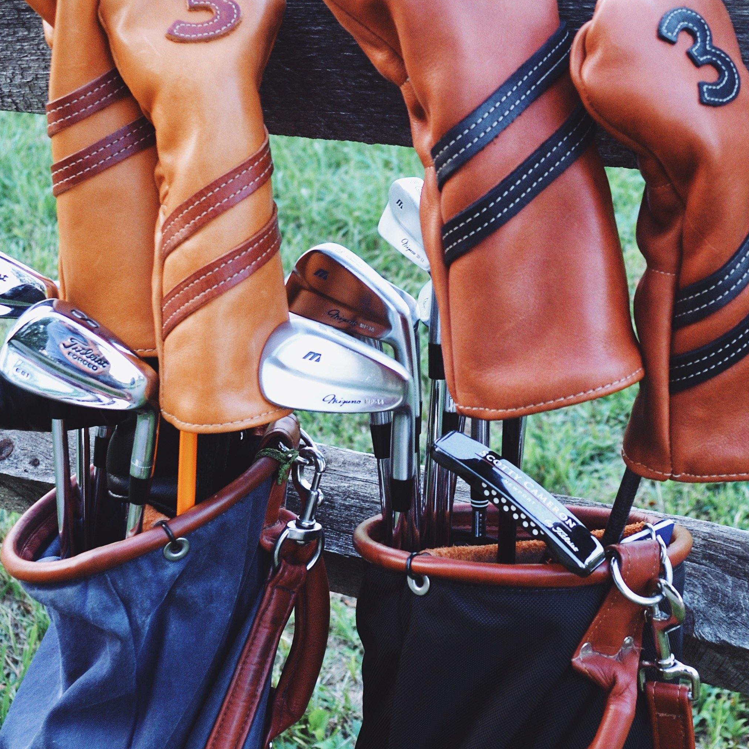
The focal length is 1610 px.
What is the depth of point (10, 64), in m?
1.047
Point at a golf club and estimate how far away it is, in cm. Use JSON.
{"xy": [370, 321], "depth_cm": 87.7}
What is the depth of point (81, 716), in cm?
88.5
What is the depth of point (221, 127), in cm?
79.5
